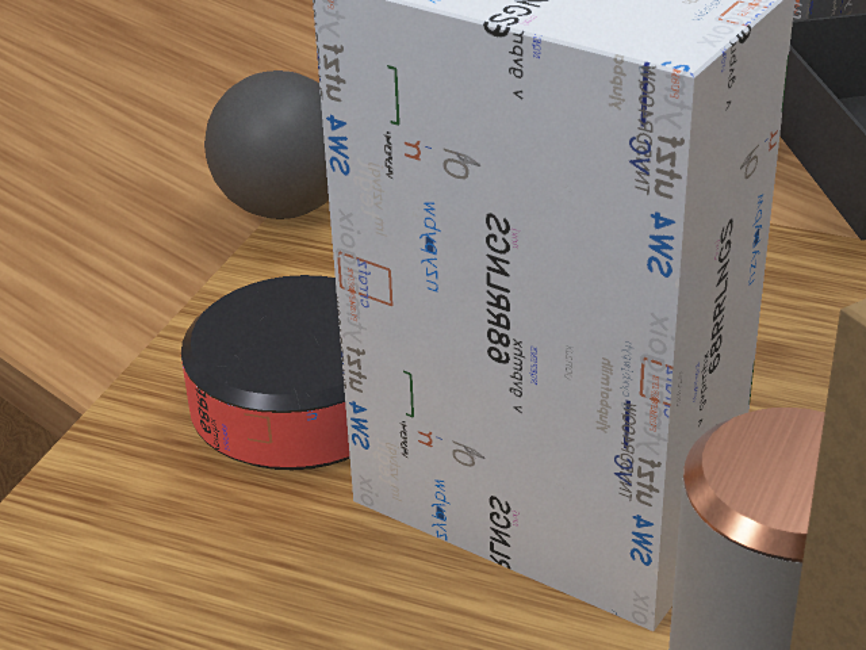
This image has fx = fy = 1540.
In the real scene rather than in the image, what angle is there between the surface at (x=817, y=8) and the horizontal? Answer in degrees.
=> 90
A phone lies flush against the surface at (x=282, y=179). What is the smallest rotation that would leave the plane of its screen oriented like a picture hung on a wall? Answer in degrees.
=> 1
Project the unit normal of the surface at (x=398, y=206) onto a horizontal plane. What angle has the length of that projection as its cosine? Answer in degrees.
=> 0
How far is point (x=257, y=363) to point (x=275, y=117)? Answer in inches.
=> 5.8
